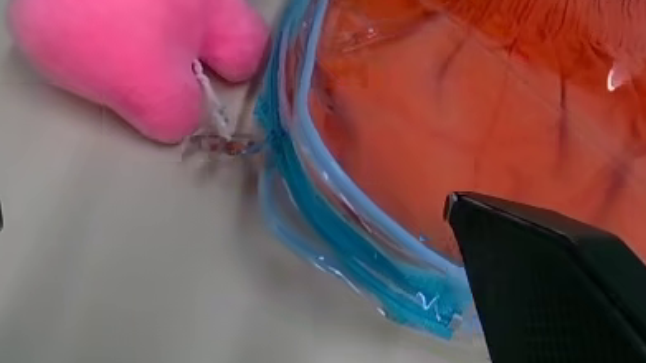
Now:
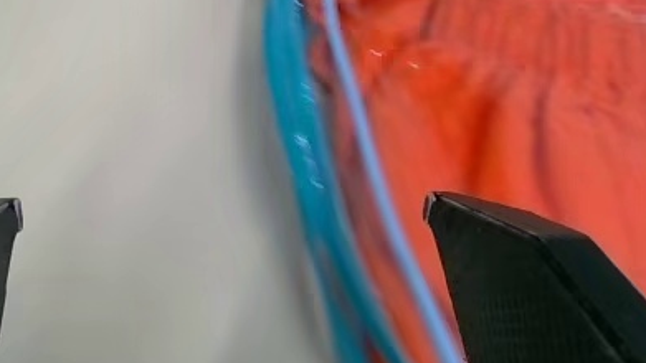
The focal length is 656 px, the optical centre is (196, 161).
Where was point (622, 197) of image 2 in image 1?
[554, 131]
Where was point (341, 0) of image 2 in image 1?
moved
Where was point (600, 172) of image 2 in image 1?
[535, 113]
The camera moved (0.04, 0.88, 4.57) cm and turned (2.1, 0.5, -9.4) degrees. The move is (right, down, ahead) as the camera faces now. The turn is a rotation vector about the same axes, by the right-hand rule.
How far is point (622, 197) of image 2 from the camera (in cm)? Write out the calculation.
In image 1: (554, 131)
Lens distortion: small
Without the rotation = (554, 131) rotated by (-2.1, -0.5, 9.4) degrees = (545, 213)
Disparity in x = 545 − 622 = -77 px
Pixels from centre = 545 − 196 = 349 px
Depth = (focal length × move right − pixels from centre × move ahead) ÷ disparity = (656 × 0.04 − 349 × 4.57) ÷ (-77) = (26.24 − 1594.93) ÷ (-77) = -1568.69 ÷ (-77) = 20.4 cm
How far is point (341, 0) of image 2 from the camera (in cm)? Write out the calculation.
In image 1: it moved, so can't triangulate
Estimated depth ≈ 23.9 cm
